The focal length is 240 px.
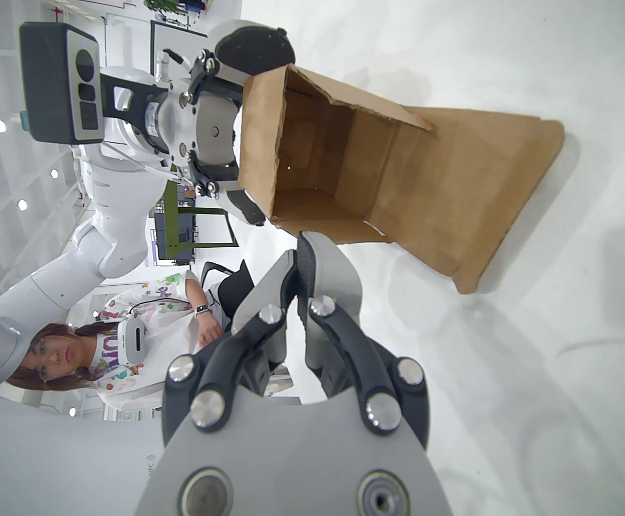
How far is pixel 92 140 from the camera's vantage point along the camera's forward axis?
150mm

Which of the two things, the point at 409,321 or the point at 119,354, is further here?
the point at 119,354

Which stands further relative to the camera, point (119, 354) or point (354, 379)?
point (119, 354)

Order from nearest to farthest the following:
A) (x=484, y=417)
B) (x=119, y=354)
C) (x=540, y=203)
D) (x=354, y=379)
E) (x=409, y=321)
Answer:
(x=354, y=379) → (x=540, y=203) → (x=484, y=417) → (x=409, y=321) → (x=119, y=354)

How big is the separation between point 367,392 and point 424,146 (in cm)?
13.5

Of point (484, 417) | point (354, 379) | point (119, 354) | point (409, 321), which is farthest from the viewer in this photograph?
point (119, 354)

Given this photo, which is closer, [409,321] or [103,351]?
[409,321]

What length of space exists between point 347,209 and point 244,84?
12.1 centimetres

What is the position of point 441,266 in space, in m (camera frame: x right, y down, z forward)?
(0.078, 0.011, 0.131)

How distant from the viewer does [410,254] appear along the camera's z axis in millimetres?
152

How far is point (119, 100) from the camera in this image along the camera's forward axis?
0.657ft

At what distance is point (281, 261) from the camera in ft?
0.384

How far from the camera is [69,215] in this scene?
5.317 m

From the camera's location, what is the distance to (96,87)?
0.143 m

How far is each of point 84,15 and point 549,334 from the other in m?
7.959

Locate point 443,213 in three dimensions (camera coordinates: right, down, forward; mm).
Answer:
(77, -19, 128)

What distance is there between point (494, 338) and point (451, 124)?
112 millimetres

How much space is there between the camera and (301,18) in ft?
0.824

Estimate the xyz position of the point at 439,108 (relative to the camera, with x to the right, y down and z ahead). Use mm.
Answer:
(74, -76, 124)

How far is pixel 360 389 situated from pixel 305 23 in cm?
34.1

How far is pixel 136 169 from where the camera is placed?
1.023 feet

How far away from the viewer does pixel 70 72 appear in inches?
4.65

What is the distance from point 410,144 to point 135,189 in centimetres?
37.4
